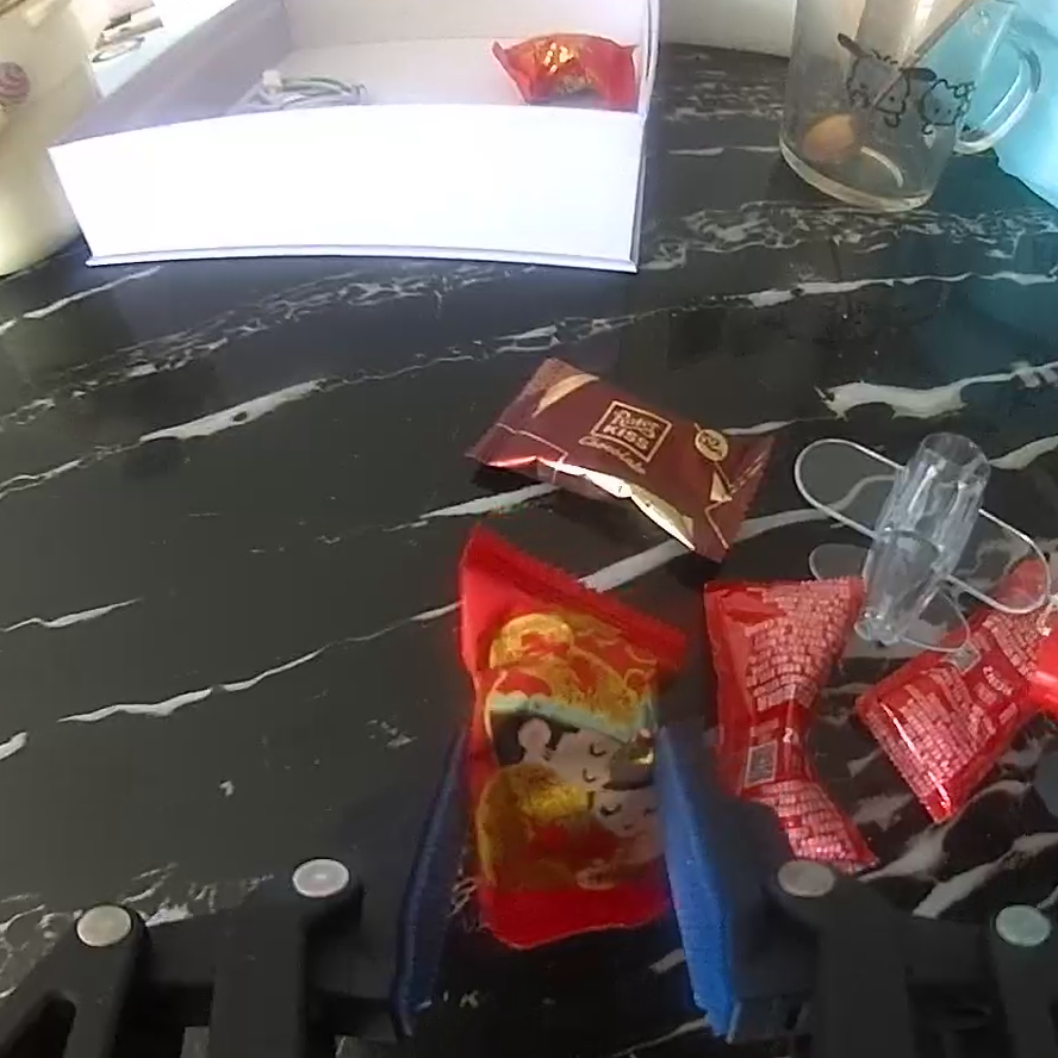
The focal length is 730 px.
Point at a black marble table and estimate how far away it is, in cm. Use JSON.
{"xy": [173, 551], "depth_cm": 17.5}
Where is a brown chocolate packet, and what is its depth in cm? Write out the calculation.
Location: (624, 453)
Edges: (512, 404), (751, 504)
Size in the image = sqrt((751 - 512)^2 + (504 - 404)^2) = 259 px
Actual size ≈ 6.8 cm
Distance = focal length * actual size / size in the image = 730 * 6.8 / 259 = 19.2 cm
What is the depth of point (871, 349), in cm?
21.9
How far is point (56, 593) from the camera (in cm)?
16.7
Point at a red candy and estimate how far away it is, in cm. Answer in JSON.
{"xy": [567, 68], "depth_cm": 27.6}
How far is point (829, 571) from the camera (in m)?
0.18
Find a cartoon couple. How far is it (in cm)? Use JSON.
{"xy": [567, 739], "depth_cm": 12.1}
